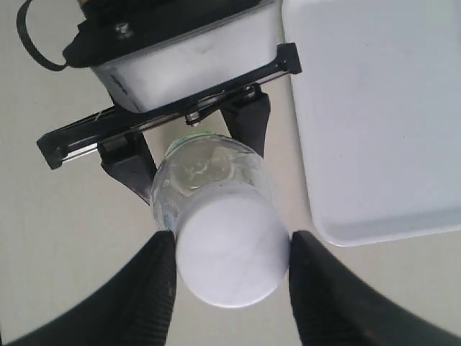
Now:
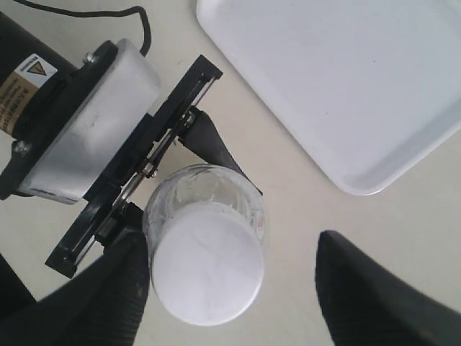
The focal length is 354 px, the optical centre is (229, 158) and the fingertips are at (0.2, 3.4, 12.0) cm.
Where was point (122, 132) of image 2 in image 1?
[216, 78]
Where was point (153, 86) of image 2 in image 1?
[271, 50]
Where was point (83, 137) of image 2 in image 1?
[188, 58]
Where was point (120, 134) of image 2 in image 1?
[214, 78]
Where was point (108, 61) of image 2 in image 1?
[252, 2]
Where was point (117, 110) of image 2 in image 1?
[229, 53]
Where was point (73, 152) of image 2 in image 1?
[170, 67]
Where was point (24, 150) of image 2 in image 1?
[125, 34]
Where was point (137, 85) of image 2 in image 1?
[262, 41]
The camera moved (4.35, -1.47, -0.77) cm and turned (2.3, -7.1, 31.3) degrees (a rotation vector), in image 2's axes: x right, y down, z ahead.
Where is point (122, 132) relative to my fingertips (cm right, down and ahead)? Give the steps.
Match in image 1: (216, 78)
Lens distortion: small
With the camera's turn undone = (216, 78) rotated by (-2.3, 7.1, -31.3) degrees = (222, 99)
Shift in x = 222 - 122 = 100 px
Pixels from centre = 222 - 229 = -7 px
Depth = (focal length * move right - pixels from centre * move ahead) / shift = (354 * 4.35 - (-7) * (-0.77)) / 100 = (1539.9 - 5.39) / 100 = 1534.51 / 100 = 15.3 cm
Right of the camera = (x - centre x) * depth / focal length = (122 - 229) * 15.3 / 354 = -4.6 cm
Down from the camera = (y - centre y) * depth / focal length = (132 - 158) * 15.3 / 354 = -1.1 cm
From the fingertips = (right, down, depth) - fingertips = (-4.6, -1.1, 15.3) - (0.2, 3.4, 12.0) = (-4.8, -4.5, 3.3) cm
If I closed now, would that point be between the fingertips? no
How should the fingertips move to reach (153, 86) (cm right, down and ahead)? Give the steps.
Match in image 1: (271, 50)
Lens distortion: small
With the camera's turn undone = (271, 50) rotated by (-2.3, 7.1, -31.3) degrees = (254, 46)
Shift in x = 254 - 153 = 101 px
Pixels from centre = 254 - 229 = 25 px
Depth = (focal length * move right - pixels from centre * move ahead) / shift = (354 * 4.35 - 25 * (-0.77)) / 101 = (1539.9 - (-19.25)) / 101 = 1559.15 / 101 = 15.4 cm
Right of the camera = (x - centre x) * depth / focal length = (153 - 229) * 15.4 / 354 = -3.3 cm
Down from the camera = (y - centre y) * depth / focal length = (86 - 158) * 15.4 / 354 = -3.1 cm
From the fingertips = (right, down, depth) - fingertips = (-3.3, -3.1, 15.4) - (0.2, 3.4, 12.0) = (-3.5, -6.5, 3.4) cm
If I closed now, would that point be between the fingertips? no
